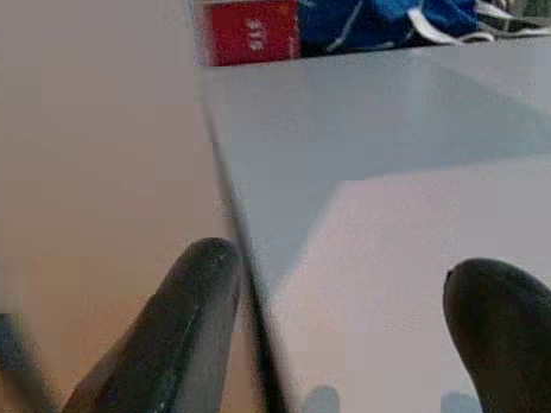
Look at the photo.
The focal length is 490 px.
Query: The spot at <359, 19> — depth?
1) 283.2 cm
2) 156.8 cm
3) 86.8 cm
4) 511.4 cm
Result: 3) 86.8 cm
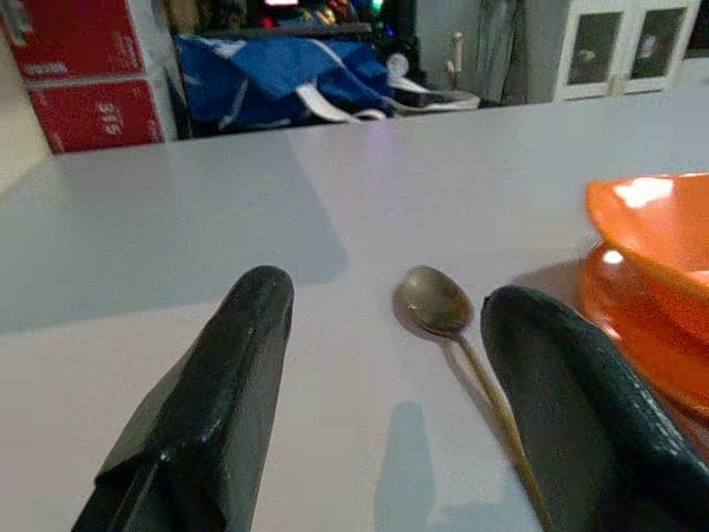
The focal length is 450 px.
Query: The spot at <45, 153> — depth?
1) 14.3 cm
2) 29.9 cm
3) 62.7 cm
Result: 3) 62.7 cm
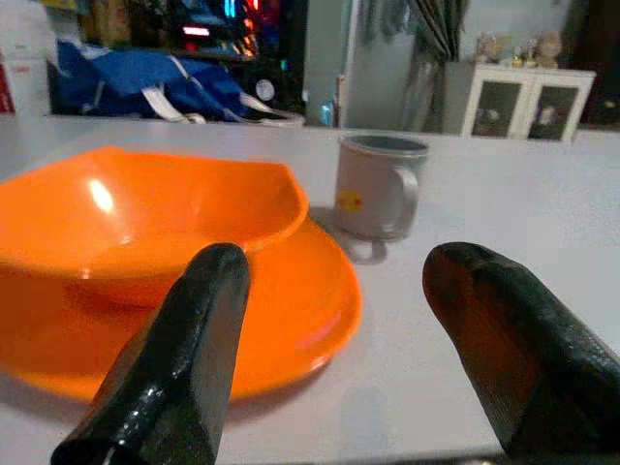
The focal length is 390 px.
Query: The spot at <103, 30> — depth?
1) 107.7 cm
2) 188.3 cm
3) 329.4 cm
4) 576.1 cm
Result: 1) 107.7 cm
